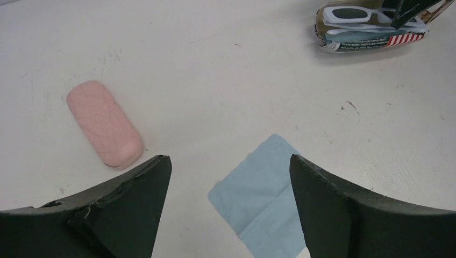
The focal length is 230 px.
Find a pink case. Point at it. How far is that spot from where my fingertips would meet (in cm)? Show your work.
Where the fingertips would meet: pixel (229, 159), depth ≈ 14.9 cm
Pink case: pixel (104, 123), depth ≈ 33.5 cm
Forward = object depth − fingertip depth = 33.5 − 14.9 = 18.6 cm
Right of the fingertips ≈ -18.2 cm
Down from the fingertips ≈ -2.8 cm
Straight-line distance = √(forward² + right² + down²) = √(18.6² + (-18.2)² + (-2.8)²) = 26.2 cm
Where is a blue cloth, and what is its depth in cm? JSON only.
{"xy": [263, 194], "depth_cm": 31.8}
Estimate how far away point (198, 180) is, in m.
0.332
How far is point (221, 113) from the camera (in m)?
0.371
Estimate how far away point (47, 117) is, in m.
0.385
